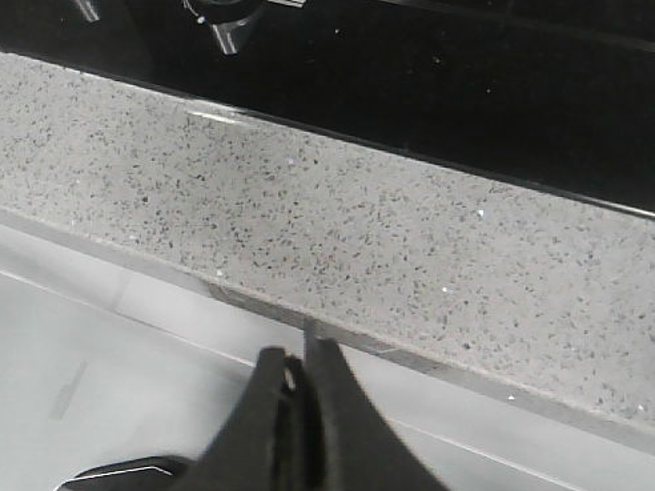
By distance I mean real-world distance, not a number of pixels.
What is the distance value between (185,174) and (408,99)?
11.3cm

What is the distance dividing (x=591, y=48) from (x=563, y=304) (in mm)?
124

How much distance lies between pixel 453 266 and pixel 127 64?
198 millimetres

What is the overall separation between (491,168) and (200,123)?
0.467 ft

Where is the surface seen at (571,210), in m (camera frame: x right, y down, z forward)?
(0.105, -0.015, 0.290)

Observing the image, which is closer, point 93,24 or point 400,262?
point 400,262

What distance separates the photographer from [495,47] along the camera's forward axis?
31.8 cm

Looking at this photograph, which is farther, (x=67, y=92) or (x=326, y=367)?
(x=67, y=92)

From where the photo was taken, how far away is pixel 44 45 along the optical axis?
0.350 metres

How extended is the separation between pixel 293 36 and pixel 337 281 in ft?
0.434

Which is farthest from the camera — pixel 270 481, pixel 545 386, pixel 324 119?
pixel 324 119

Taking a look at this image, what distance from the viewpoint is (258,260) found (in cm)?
29.7

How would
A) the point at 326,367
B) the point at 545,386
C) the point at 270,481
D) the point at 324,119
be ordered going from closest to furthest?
the point at 270,481, the point at 326,367, the point at 545,386, the point at 324,119

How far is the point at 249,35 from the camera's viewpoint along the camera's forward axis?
33.6 centimetres

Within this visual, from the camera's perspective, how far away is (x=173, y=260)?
301 millimetres

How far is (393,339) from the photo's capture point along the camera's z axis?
0.916ft

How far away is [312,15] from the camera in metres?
0.336

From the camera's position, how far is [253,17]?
340 millimetres

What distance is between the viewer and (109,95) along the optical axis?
33.5 centimetres

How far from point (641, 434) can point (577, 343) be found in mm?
39

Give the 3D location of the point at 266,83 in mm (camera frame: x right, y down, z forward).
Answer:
(-30, -82, 325)

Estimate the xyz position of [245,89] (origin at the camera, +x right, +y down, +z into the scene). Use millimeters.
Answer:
(-41, -79, 326)

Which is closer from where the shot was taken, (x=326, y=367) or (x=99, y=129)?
(x=326, y=367)
